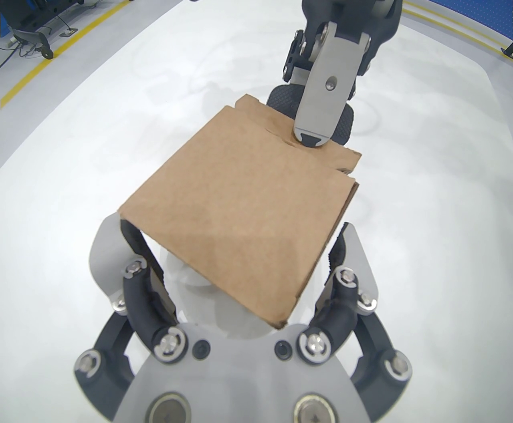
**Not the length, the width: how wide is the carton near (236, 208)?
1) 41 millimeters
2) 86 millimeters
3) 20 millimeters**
2

